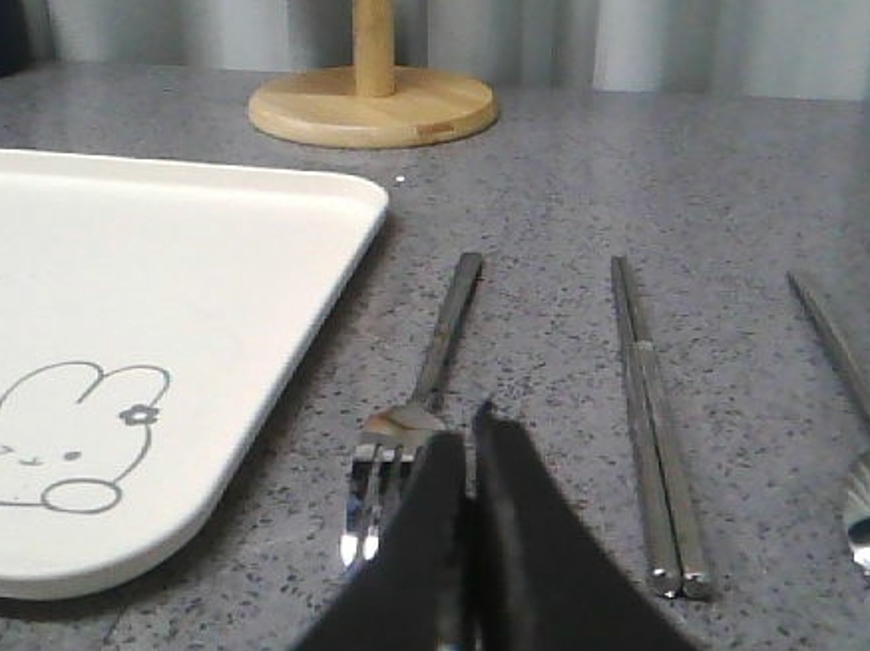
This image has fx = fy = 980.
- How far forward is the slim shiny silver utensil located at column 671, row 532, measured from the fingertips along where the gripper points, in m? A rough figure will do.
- 0.11 meters
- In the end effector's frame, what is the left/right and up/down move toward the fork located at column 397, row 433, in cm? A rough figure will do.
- 2 centimeters to the left, then 7 centimeters down
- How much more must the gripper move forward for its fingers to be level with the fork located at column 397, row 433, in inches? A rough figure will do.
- 5 inches
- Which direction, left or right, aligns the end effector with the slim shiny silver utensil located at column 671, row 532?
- right
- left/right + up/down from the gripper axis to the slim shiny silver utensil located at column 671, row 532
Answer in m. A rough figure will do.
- 0.05 meters to the right, then 0.09 meters down
